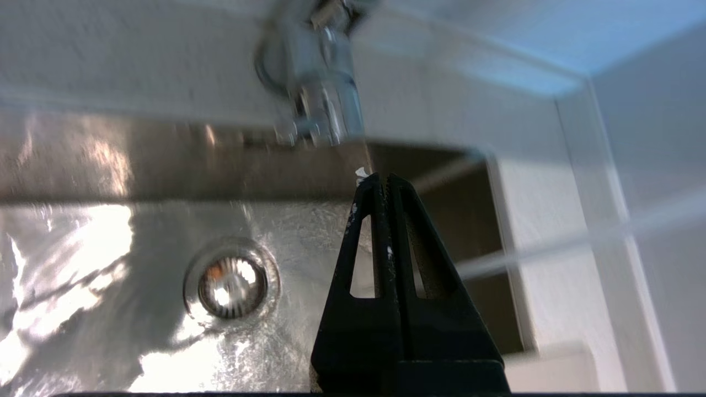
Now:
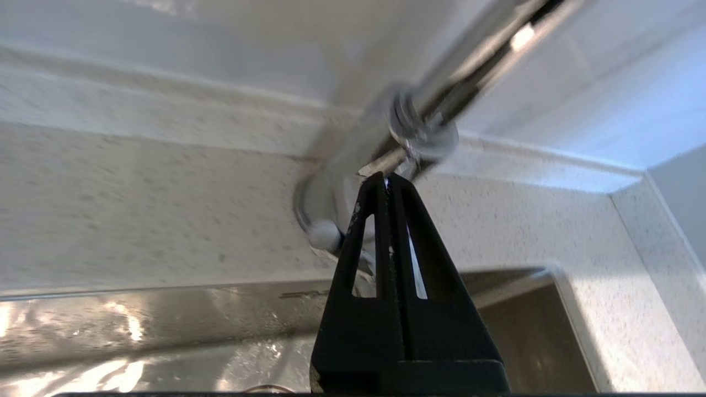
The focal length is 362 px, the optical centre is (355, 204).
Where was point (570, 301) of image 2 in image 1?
[496, 179]
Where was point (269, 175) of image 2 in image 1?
[233, 33]
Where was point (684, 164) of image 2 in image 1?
[619, 69]
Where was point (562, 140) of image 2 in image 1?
[506, 32]
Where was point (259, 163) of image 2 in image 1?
[224, 21]
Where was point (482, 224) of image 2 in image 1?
[426, 105]
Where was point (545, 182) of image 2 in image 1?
[493, 77]
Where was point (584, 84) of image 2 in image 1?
out of view
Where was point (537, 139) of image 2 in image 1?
[483, 28]
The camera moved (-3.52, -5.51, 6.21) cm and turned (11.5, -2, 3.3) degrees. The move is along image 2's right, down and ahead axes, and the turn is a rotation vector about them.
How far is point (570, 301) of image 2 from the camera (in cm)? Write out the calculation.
In image 1: (496, 179)
Lens distortion: small
Corrected for the turn = (496, 179) rotated by (-11.5, 2, -3.3) degrees = (512, 243)
Shift in x = 512 - 570 = -58 px
Pixels from centre = 512 - 355 = 157 px
Depth = (focal length * move right - pixels from centre * move ahead) / shift = (362 * (-3.52) - 157 * 6.21) / (-58) = (-1274.24 - 974.97) / (-58) = -2249.21 / (-58) = 38.8 cm
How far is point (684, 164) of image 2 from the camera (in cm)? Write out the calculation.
In image 1: (619, 69)
Lens distortion: small
Corrected for the turn = (619, 69) rotated by (-11.5, 2, -3.3) degrees = (617, 130)
Shift in x = 617 - 684 = -67 px
Pixels from centre = 617 - 355 = 262 px
Depth = (focal length * move right - pixels from centre * move ahead) / shift = (362 * (-3.52) - 262 * 6.21) / (-67) = (-1274.24 - 1627.02) / (-67) = -2901.26 / (-67) = 43.3 cm
